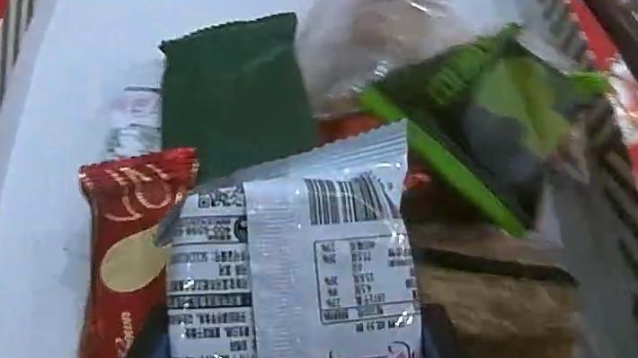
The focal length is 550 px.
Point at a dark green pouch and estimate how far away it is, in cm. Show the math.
Location: (235, 98)
Opposite edges: (162, 112), (302, 86)
Apparent span = √((302 - 162)² + (112 - 86)²) = 142 px
Physical span ≈ 4.6 cm
Distance = focal length · physical span / apparent span = 550 · 4.6 / 142 = 17.8 cm
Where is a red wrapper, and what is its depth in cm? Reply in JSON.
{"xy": [123, 259], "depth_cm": 14.2}
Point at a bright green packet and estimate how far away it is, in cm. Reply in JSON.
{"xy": [491, 116], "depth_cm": 14.3}
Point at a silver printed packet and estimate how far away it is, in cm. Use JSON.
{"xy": [294, 277], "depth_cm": 10.9}
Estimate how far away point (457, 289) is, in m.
0.139
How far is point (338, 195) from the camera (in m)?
0.115
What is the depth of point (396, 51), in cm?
18.0
